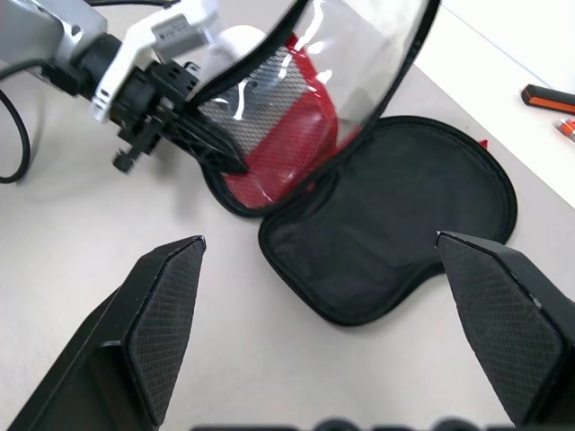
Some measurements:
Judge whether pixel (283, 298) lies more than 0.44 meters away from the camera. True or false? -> false
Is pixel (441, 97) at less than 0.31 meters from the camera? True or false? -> false
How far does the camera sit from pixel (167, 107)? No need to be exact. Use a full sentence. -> Relative to the camera, pixel (167, 107) sits at a depth of 0.26 meters.
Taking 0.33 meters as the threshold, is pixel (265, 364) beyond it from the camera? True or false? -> false
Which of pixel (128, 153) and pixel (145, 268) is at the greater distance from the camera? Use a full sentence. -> Of pixel (128, 153) and pixel (145, 268), the camera is farther from pixel (128, 153).
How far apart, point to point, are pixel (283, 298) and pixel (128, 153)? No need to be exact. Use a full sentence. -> Measured point to point, pixel (283, 298) and pixel (128, 153) are 0.16 meters apart.
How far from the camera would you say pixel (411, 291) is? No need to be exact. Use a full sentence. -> Pixel (411, 291) is at a depth of 0.28 meters.
